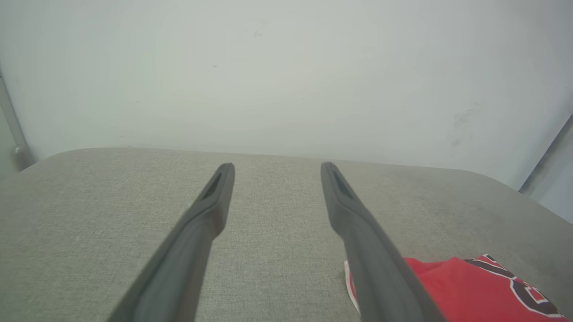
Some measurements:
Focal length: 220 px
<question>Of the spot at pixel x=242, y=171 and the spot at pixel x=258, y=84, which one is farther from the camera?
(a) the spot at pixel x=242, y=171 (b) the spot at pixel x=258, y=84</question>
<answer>(b) the spot at pixel x=258, y=84</answer>
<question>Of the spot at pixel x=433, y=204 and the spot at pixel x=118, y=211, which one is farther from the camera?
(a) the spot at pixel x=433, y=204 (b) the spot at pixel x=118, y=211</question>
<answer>(a) the spot at pixel x=433, y=204</answer>
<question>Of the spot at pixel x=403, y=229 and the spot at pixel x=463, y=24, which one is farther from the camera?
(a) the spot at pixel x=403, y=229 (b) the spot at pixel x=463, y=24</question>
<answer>(b) the spot at pixel x=463, y=24</answer>
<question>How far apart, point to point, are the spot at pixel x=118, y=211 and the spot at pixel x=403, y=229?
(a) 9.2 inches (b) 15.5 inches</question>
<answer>(b) 15.5 inches</answer>
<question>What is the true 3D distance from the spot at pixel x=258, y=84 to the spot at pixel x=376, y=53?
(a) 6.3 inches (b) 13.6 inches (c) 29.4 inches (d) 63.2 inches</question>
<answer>(b) 13.6 inches</answer>
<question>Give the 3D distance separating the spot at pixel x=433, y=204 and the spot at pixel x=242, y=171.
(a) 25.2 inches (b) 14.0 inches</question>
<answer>(b) 14.0 inches</answer>
